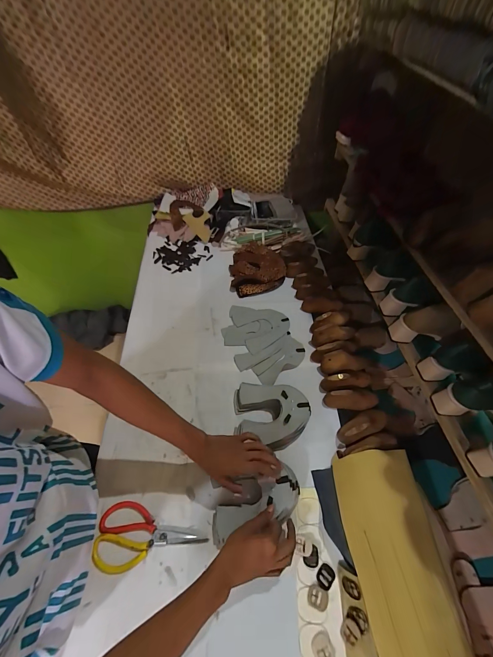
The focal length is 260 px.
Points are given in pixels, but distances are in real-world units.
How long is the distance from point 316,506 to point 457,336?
1.736ft

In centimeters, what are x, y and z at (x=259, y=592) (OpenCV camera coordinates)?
(2.4, 48.0, 47.7)

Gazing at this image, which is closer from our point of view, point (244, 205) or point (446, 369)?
point (446, 369)

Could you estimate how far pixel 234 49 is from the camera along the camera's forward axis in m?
0.86

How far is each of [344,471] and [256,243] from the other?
0.81m

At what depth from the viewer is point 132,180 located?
1134 millimetres

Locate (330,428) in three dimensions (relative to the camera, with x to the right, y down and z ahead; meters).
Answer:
(0.209, 0.251, 0.656)

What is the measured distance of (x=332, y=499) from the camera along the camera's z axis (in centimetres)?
55.4

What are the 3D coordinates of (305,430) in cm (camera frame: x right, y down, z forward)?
(14.6, 25.4, 65.0)

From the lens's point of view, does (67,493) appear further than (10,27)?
No

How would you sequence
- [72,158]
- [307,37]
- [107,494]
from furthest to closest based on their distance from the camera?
[72,158]
[307,37]
[107,494]

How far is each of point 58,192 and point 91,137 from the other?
308mm

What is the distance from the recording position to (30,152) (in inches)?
41.20

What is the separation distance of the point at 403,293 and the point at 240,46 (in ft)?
3.08

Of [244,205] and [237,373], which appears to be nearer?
[237,373]

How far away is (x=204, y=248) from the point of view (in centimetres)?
107.2

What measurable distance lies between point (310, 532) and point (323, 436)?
19.8 centimetres

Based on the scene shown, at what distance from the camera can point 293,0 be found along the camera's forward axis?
2.408ft

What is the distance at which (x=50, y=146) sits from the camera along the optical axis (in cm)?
103.0

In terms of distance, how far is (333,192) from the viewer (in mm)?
1251

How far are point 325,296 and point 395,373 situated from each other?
36.2cm

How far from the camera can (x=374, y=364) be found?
0.91 metres

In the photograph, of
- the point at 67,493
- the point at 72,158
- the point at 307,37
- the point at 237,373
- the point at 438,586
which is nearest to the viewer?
the point at 67,493
